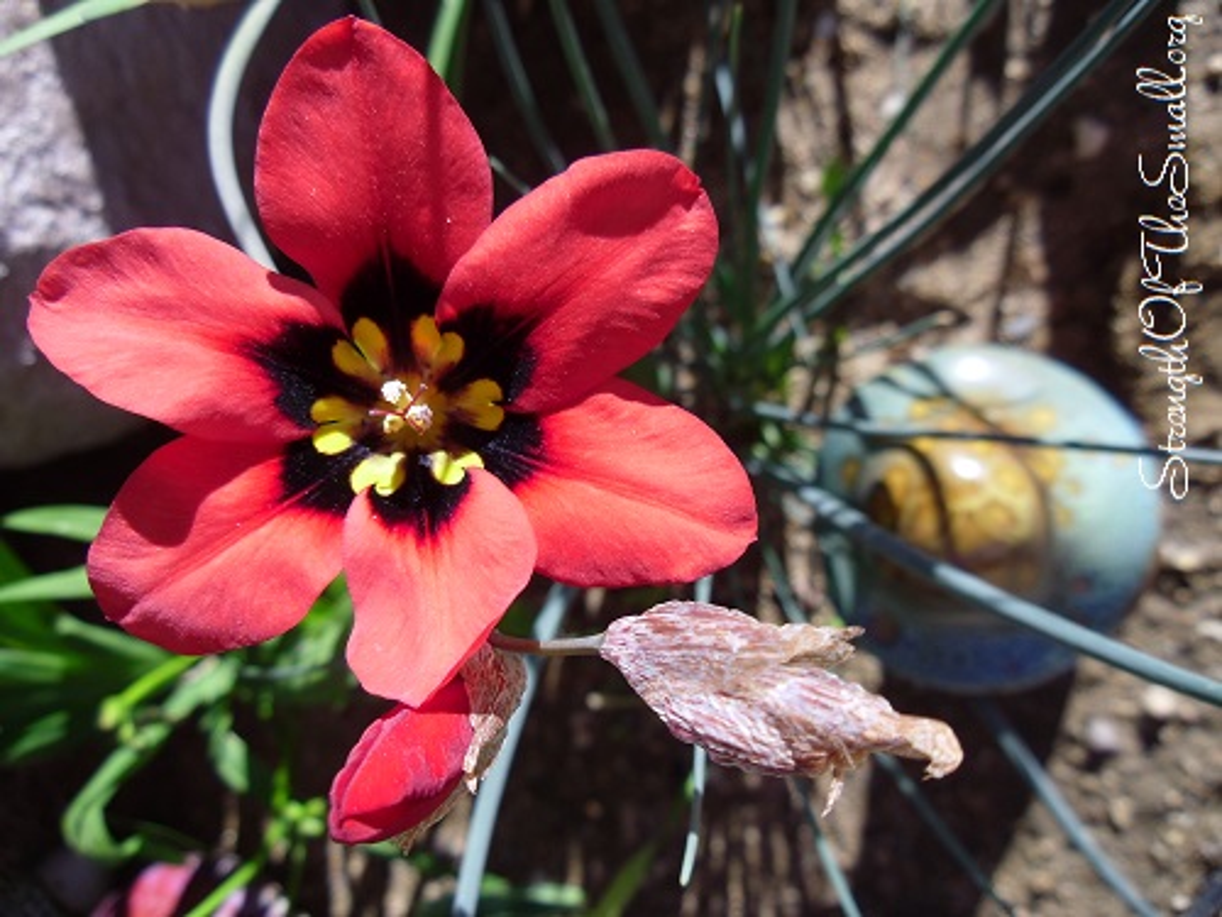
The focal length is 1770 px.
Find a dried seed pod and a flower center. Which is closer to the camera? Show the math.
Dried seed pod: at (766, 693), depth ≈ 12.6 cm
Flower center: at (404, 407), depth ≈ 15.9 cm
Depths: 12.6 < 15.9
Answer: dried seed pod
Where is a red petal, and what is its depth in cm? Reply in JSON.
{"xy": [172, 328], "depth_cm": 13.9}
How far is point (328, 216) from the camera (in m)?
0.143
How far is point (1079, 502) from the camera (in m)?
0.198
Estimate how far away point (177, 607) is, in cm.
13.8
